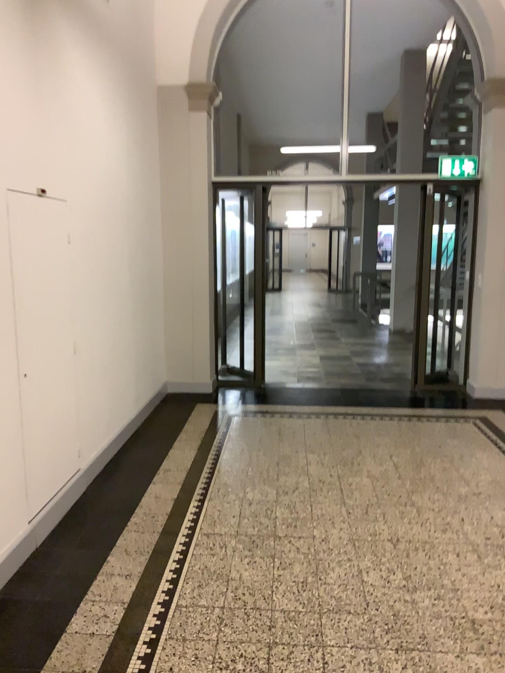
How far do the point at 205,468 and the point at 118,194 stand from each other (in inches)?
83.8

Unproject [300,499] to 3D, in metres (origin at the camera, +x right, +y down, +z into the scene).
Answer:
(0.28, 0.99, 3.26)

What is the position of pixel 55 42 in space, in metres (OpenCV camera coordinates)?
(-1.06, -1.55, 3.04)

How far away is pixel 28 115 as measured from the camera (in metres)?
2.72

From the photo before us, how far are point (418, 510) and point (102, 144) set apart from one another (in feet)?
10.1

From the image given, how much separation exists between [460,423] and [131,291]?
9.43ft

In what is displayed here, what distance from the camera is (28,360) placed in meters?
2.73

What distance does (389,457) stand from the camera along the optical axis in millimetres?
3871

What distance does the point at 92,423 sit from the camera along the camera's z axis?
3643 mm

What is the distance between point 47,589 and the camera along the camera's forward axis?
2416 mm

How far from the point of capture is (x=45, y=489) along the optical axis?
9.71ft

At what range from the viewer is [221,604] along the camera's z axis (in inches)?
91.3

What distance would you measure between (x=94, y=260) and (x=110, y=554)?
185 centimetres

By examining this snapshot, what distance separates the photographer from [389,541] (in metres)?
2.79

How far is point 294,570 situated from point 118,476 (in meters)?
1.49

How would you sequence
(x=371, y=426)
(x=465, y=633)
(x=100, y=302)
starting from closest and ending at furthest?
(x=465, y=633), (x=100, y=302), (x=371, y=426)

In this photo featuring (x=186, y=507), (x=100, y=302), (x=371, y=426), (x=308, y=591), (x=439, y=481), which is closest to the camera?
(x=308, y=591)

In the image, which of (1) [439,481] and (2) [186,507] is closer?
(2) [186,507]

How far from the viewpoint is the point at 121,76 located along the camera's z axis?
430 centimetres

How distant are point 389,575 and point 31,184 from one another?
8.18ft

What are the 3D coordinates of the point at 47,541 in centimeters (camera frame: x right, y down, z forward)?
(-102, 106, 281)
